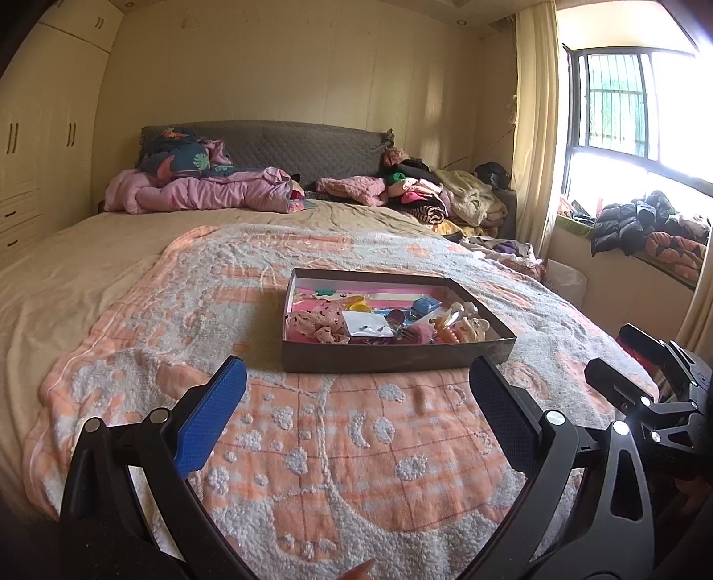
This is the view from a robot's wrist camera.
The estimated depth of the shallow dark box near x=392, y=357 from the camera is 29.2 centimeters.
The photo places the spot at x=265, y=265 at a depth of 57.0 centimeters.
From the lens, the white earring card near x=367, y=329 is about 32.6 centimeters away.
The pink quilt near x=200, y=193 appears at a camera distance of 121.1 centimeters.
